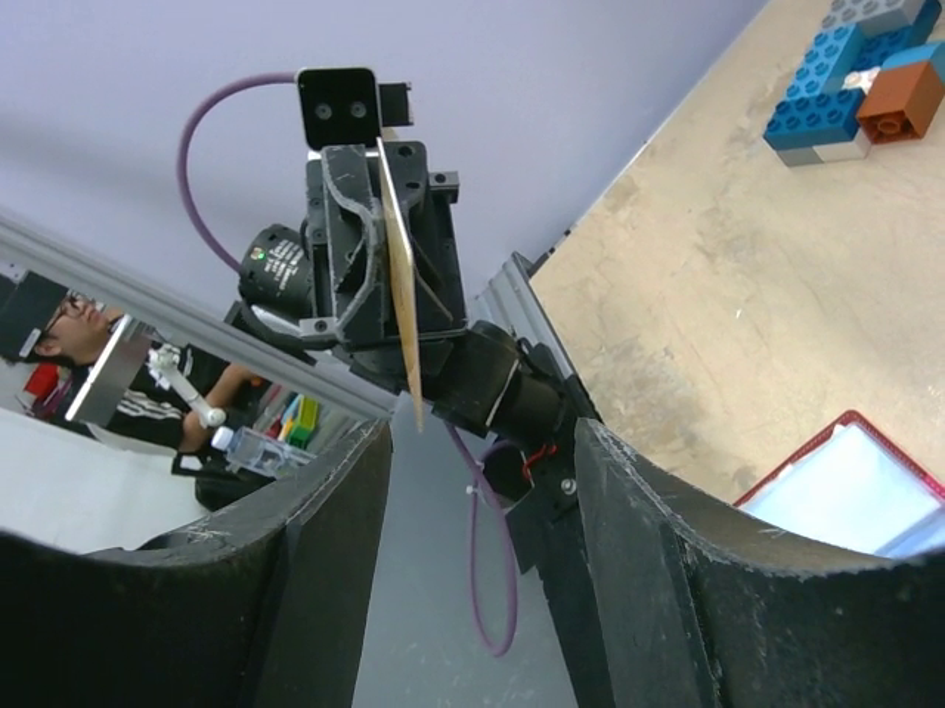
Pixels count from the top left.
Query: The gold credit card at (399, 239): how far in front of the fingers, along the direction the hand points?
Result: Looks like 65 mm.
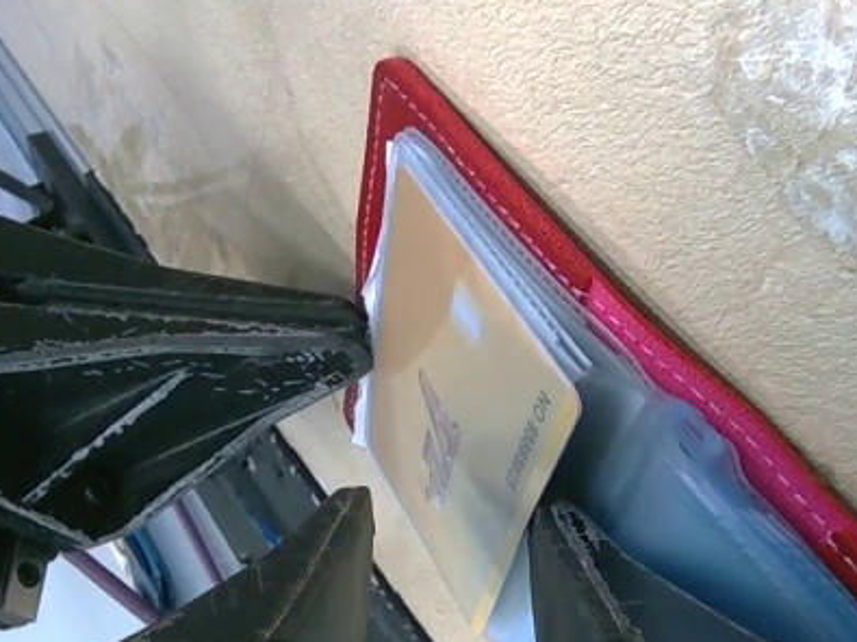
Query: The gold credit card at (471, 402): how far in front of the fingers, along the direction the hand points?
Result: Looks like 10 mm.
